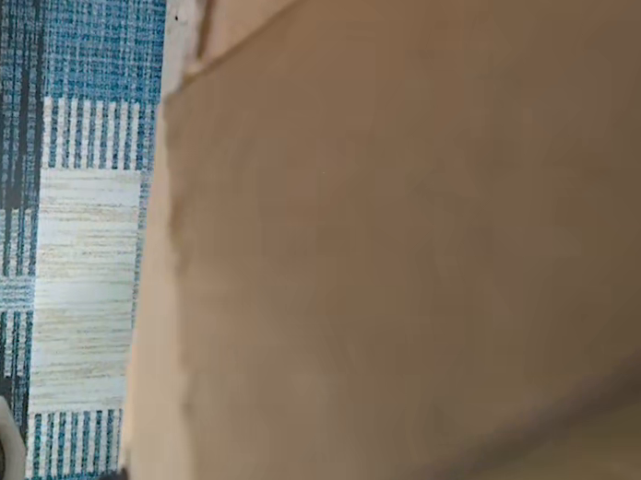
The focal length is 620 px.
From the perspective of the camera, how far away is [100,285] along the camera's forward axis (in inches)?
25.62

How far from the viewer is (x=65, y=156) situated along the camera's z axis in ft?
1.966

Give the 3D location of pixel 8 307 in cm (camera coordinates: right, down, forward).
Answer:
(-32.1, 7.0, 60.2)

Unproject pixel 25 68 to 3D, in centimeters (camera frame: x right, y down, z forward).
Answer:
(-29.0, -15.8, 55.8)

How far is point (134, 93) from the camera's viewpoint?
0.625 meters

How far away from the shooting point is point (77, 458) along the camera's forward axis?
2.230 feet

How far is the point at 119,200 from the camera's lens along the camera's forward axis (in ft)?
2.104

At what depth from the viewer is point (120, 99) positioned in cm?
61.8

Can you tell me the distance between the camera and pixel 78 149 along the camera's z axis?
1.986ft

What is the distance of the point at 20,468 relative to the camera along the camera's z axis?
225mm

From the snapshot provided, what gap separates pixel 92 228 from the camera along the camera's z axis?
0.632 meters

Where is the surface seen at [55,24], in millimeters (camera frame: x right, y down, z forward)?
(-261, -202, 565)
